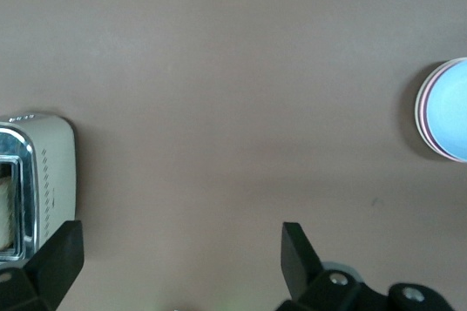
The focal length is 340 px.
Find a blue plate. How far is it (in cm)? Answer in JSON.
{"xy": [458, 110], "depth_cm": 64.7}
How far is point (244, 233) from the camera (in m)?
0.69
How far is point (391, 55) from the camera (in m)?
0.66
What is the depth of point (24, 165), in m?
0.49
